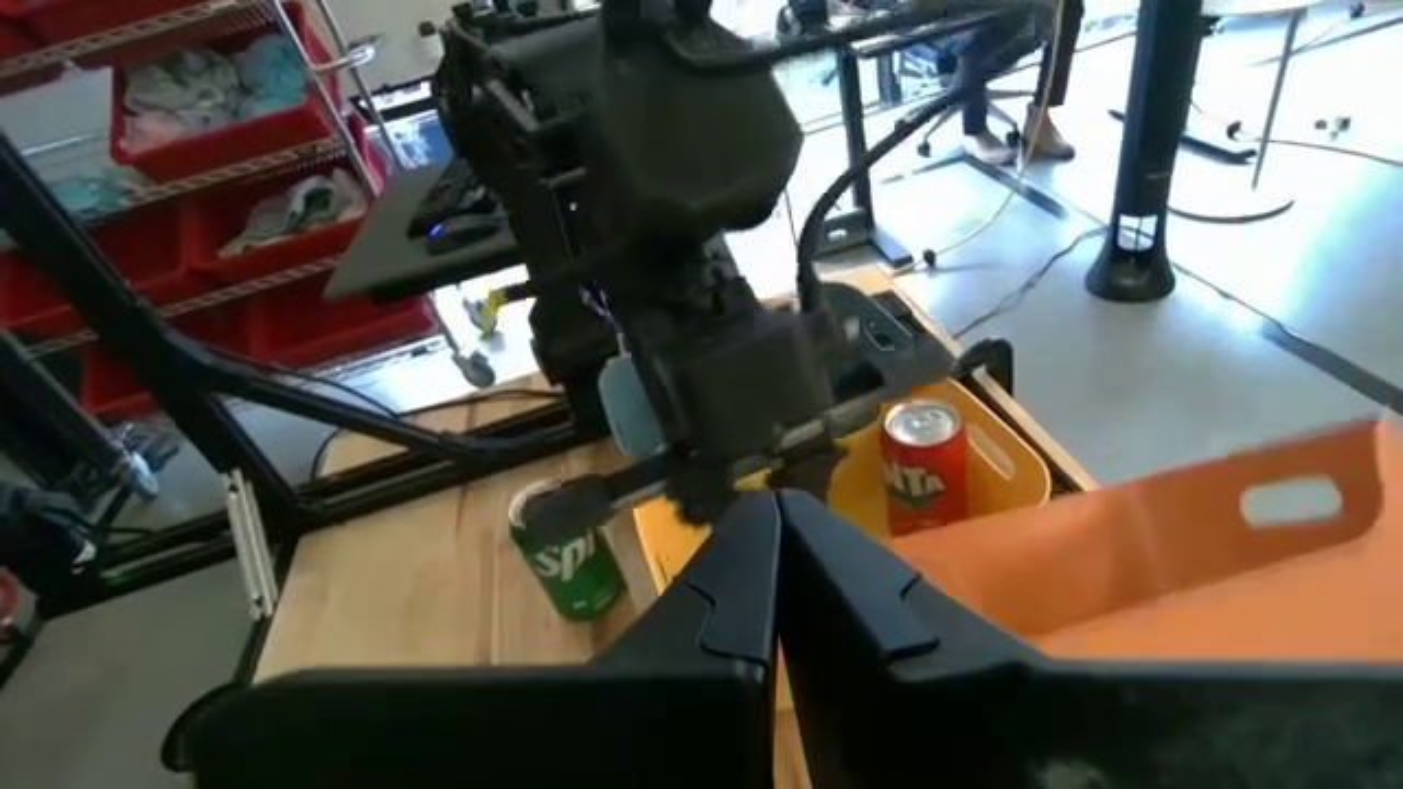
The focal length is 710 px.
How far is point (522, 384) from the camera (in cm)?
93.9
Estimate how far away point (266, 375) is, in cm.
70.1
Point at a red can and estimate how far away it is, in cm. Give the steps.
Pixel: (924, 426)
Edges: (883, 470), (966, 462)
Size in pixels = √((966 − 883)² + (470 − 462)²) = 83 px
True size ≈ 6.0 cm
Distance from the camera = focal length × true size / size in pixels = 710 × 6.0 / 83 = 51.3 cm
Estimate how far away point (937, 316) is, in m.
2.316
